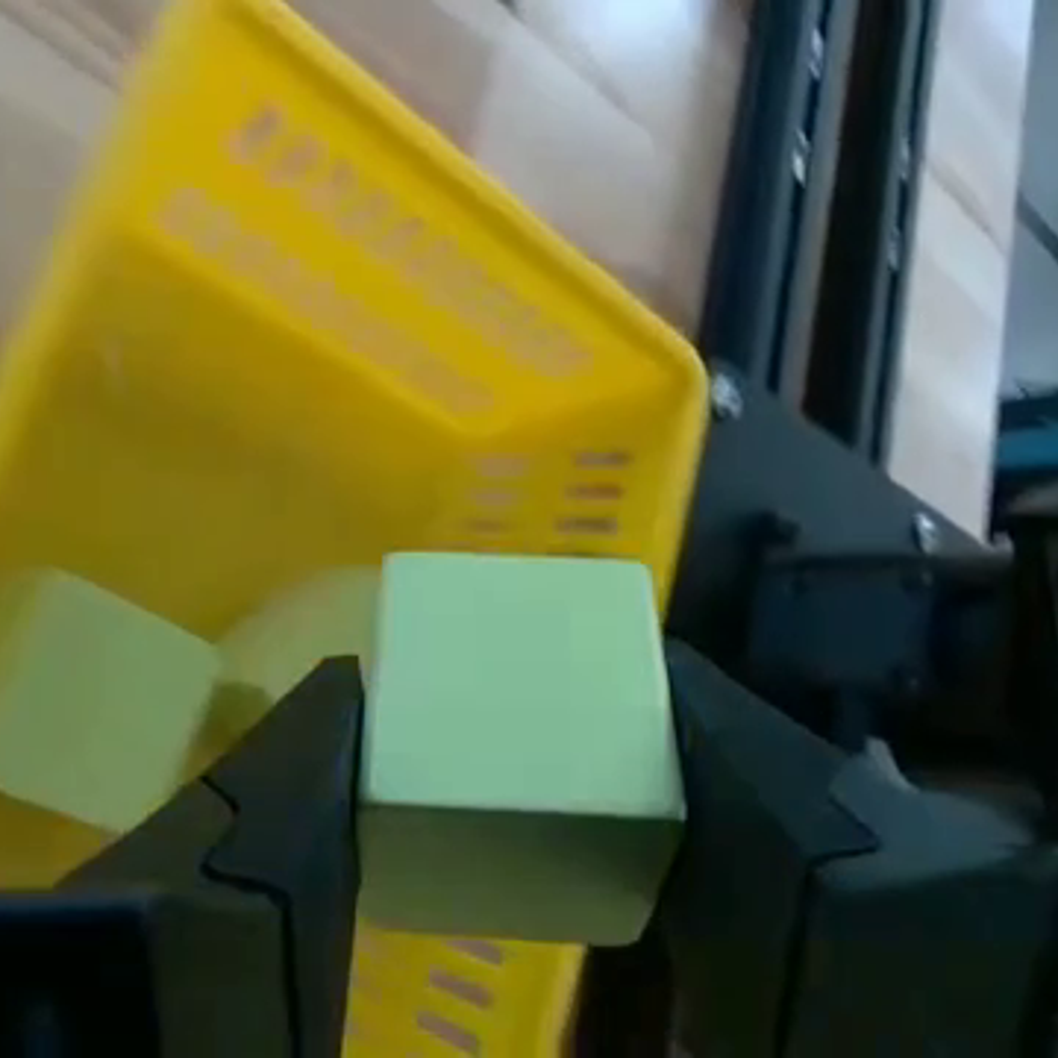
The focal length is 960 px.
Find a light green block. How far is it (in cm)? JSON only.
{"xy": [521, 774], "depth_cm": 8.3}
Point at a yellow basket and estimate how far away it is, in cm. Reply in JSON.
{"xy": [327, 377], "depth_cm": 19.5}
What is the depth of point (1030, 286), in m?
2.566
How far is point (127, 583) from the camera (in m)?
0.171
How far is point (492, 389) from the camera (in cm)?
19.5
